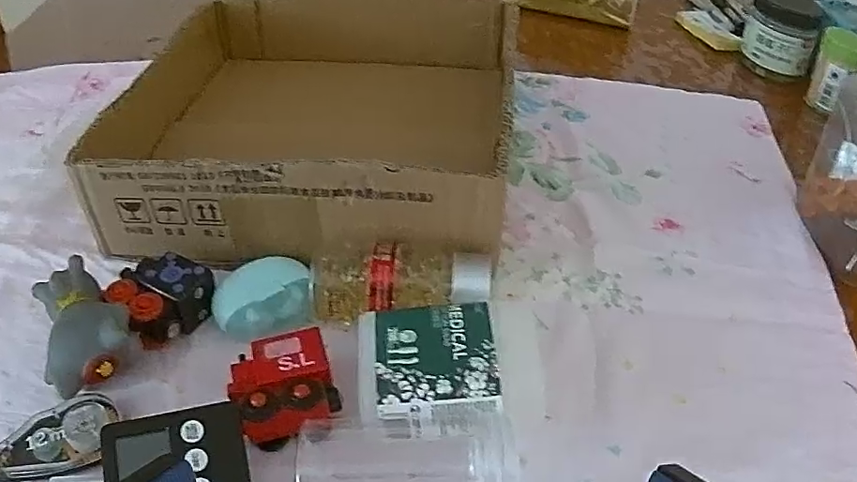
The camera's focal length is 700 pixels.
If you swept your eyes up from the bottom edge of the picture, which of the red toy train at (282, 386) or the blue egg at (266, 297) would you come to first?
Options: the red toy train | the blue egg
the red toy train

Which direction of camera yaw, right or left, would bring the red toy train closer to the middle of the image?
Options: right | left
left

